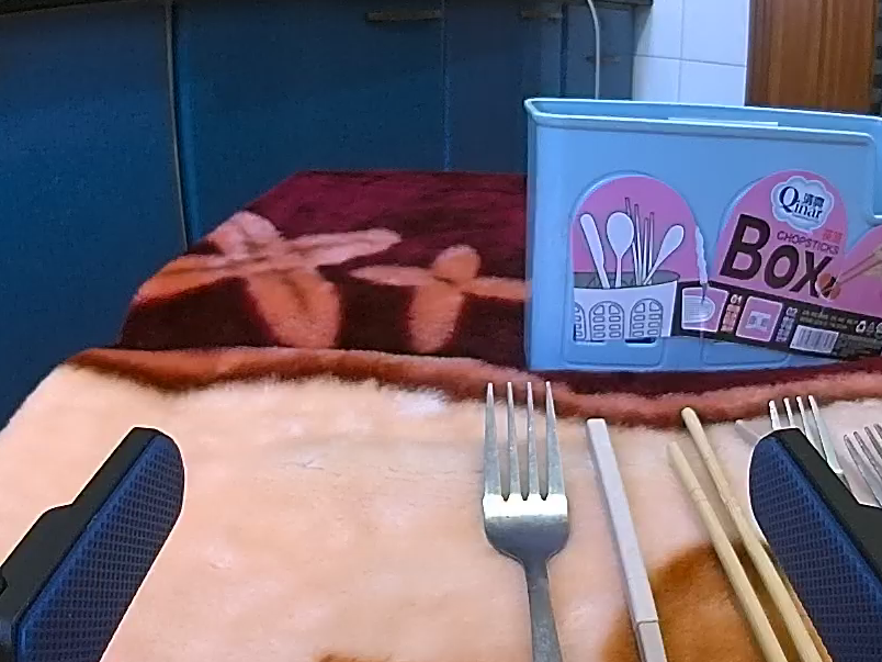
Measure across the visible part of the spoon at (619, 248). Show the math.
Actual span ≈ 3.0 cm
Opposite edges: (619, 211), (619, 285)
Apparent span = 285 - 211 = 74 px
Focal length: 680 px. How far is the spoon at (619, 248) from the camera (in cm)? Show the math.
Depth = focal length · actual span / apparent span = 680 · 3.0 / 74 = 27.6 cm
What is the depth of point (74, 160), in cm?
57.9
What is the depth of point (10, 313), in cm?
54.7
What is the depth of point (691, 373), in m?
0.272
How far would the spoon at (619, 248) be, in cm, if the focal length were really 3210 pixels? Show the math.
Depth = focal length · actual span / apparent span = 3210 · 3.0 / 74 = 130.1 cm
